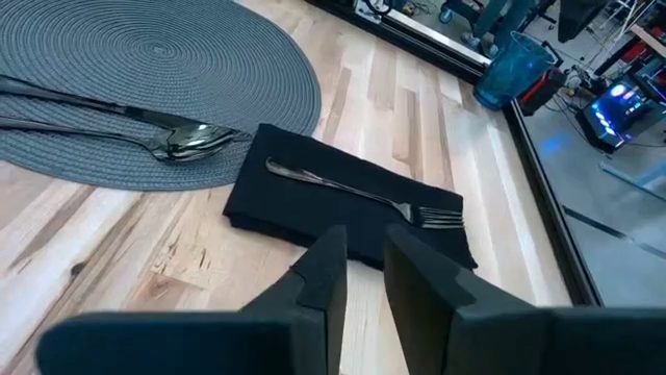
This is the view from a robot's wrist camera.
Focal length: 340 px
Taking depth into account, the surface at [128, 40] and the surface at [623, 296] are 2304 mm apart.
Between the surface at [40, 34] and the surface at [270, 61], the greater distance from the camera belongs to the surface at [270, 61].
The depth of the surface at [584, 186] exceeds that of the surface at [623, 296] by 628 mm.
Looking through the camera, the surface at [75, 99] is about 281 mm away.
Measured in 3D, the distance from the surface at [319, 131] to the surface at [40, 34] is 280 mm.
